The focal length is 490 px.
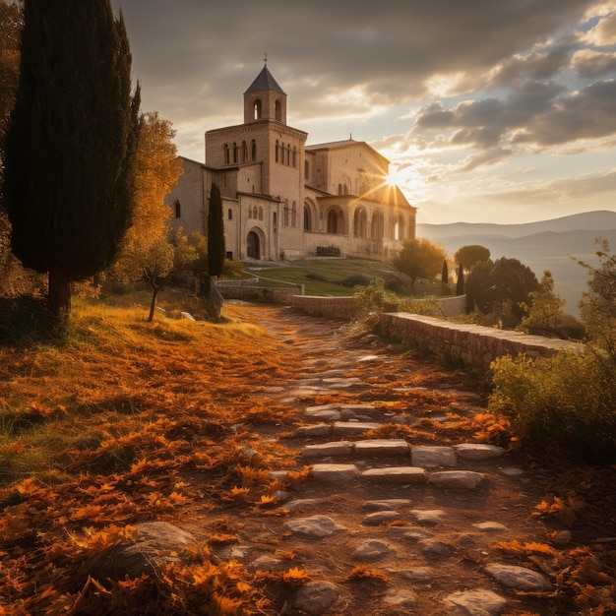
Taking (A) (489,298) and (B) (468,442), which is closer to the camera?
(B) (468,442)

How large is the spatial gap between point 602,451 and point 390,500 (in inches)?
74.0

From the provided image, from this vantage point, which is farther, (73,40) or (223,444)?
(73,40)

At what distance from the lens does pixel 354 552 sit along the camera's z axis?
3.03 m

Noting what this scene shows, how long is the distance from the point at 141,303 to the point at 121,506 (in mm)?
14486

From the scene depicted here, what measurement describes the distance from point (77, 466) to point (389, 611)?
3249mm

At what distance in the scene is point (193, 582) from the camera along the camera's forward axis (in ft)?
8.33

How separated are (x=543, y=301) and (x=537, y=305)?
368 mm

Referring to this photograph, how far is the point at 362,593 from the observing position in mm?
2607

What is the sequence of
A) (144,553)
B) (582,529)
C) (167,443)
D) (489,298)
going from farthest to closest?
1. (489,298)
2. (167,443)
3. (582,529)
4. (144,553)

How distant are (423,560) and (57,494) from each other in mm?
2908

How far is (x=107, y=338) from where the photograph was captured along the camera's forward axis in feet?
30.6

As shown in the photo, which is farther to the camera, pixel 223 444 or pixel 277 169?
pixel 277 169

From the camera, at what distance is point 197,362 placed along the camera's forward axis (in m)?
9.69

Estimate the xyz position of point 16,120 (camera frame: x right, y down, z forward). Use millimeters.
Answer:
(-5029, -3231, 8422)

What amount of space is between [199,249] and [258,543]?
85.5 feet

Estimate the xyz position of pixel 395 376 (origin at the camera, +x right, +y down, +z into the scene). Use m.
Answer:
(1.46, 1.15, 8.20)

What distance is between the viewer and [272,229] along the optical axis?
5041cm

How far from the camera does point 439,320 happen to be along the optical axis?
10516mm

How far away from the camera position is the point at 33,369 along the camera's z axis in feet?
23.1

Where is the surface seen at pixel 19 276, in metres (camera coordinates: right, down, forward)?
(-5.44, -0.60, 9.20)

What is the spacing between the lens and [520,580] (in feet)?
8.80

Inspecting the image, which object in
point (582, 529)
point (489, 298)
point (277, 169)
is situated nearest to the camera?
point (582, 529)
